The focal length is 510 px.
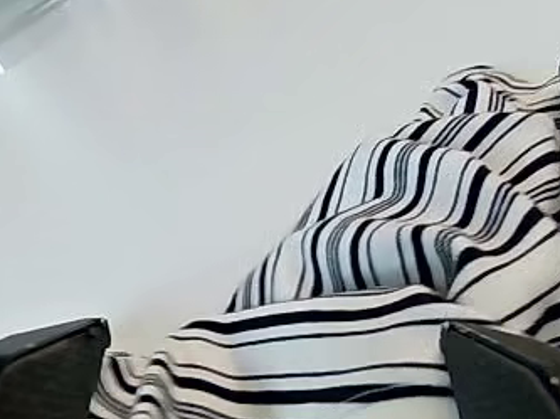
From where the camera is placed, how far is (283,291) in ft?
0.47

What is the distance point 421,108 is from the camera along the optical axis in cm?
22.5

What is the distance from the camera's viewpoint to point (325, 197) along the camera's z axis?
188mm

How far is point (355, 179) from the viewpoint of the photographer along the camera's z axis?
183mm

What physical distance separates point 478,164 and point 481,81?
2.52 inches

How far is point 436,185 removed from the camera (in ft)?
0.53

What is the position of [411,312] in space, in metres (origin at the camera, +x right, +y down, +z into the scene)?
(0.030, 0.023, 0.113)

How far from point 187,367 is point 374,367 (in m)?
0.06

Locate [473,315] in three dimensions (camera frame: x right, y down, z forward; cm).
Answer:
(4.2, 2.3, 10.7)

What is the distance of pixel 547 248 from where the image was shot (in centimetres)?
12.7

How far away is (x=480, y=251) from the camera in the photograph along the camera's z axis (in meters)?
0.13

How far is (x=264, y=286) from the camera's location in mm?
142

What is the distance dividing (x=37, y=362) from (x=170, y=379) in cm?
7.0

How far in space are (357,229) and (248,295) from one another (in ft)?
0.12

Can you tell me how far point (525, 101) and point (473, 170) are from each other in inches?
2.28

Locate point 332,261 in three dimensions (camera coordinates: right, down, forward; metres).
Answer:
(0.015, 0.015, 0.147)

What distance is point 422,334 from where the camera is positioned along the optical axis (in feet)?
0.35

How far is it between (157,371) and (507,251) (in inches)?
3.95
